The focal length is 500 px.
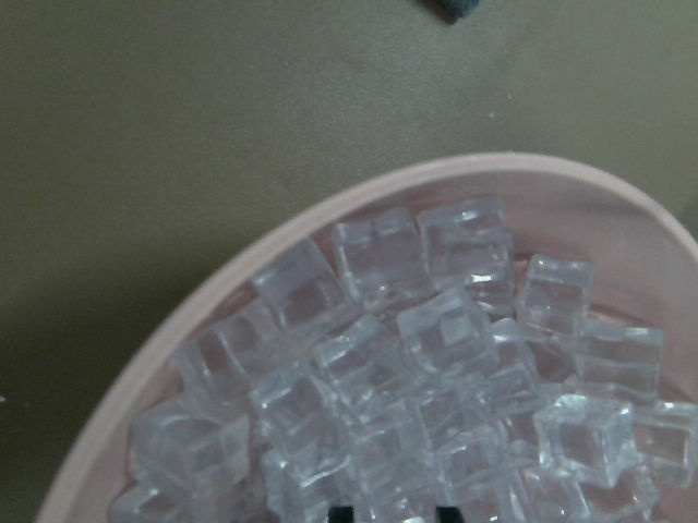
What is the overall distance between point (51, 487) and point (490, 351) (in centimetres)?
15.1

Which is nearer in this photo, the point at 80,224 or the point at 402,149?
the point at 80,224

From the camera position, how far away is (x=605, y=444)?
0.560ft

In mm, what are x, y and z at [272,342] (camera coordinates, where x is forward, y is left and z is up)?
(155, 24, -25)

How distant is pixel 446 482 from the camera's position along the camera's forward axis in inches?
6.53

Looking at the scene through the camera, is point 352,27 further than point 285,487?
Yes

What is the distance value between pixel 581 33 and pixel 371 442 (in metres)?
0.21

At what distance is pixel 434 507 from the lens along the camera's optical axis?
16.4 centimetres

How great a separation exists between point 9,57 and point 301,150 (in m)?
0.10

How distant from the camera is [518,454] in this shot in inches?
6.86

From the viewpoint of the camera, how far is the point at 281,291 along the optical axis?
0.16 meters

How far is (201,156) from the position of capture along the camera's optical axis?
176 millimetres

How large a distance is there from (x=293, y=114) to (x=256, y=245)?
5.1 centimetres

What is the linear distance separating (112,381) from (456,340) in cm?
11.6

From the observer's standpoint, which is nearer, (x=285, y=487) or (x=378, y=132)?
(x=285, y=487)

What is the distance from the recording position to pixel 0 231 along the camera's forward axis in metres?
0.15

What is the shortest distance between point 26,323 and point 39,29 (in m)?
0.09

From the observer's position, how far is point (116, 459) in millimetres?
149

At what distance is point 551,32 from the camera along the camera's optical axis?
0.772 feet

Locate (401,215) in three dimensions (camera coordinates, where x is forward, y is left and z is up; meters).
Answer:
(0.179, -0.018, 0.016)

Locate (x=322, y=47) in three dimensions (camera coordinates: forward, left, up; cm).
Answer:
(19.0, 1.1, 8.0)
